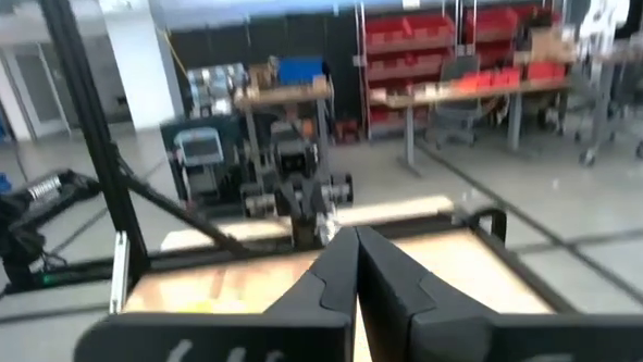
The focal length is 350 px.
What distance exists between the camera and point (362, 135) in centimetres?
445.6

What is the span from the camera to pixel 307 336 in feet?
0.116

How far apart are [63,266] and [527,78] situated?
3.563 meters

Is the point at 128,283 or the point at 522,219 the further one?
the point at 522,219

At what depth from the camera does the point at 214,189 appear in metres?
2.829

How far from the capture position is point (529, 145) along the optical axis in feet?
12.326

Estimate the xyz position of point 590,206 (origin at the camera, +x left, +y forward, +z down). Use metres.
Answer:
(-1.870, 2.446, 0.174)

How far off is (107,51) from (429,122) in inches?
164.72

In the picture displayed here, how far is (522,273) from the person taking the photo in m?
0.603

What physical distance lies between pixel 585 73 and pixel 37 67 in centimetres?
603.7

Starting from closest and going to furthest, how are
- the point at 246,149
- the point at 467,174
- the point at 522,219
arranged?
the point at 522,219
the point at 246,149
the point at 467,174

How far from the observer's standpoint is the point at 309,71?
3.026 m

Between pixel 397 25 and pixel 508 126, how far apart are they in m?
1.675

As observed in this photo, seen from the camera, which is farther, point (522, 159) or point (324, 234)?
point (522, 159)

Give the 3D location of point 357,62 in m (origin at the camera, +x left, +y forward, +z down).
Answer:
(-0.428, 4.234, -1.424)

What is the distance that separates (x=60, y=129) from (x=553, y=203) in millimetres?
5657

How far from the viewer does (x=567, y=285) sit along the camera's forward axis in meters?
1.762

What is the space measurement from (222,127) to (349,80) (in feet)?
6.991

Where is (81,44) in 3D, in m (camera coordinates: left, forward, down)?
(0.394, 0.568, -0.224)

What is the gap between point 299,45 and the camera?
165.60 inches

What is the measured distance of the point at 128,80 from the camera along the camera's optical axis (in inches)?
178.10

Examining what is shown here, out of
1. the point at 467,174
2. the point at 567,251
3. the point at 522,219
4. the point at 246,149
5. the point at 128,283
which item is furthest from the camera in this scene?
the point at 467,174

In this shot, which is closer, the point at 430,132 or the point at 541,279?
the point at 541,279
